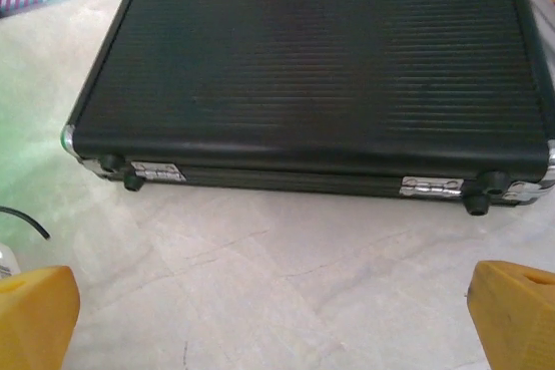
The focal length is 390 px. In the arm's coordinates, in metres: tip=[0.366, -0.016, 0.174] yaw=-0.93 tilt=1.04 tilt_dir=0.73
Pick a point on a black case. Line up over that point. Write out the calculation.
Black case: at (358, 63)
Going straight down, the gripper lands at: (314, 349)
Gap right in the picture ~ 0.041 m
Gap up in the picture ~ 0.149 m
Picture right, in the arm's axes = (cos(yaw), sin(yaw)) = (cos(-0.93), sin(-0.93)) = (0.598, -0.802)
Picture up, in the arm's axes = (-sin(yaw), cos(yaw)) = (0.802, 0.598)
Move = gap right * picture right + gap up * picture up = 0.041 * (0.598, -0.802) + 0.149 * (0.802, 0.598) = (0.144, 0.056) m
Goal = tip + move = (0.366, -0.016) + (0.144, 0.056) = (0.510, 0.040) m
Distance to move = sqrt(0.144**2 + 0.056**2) = 0.155 m
Lined up before the move (within 0.02 m)? 0.155 >= 0.02, so no
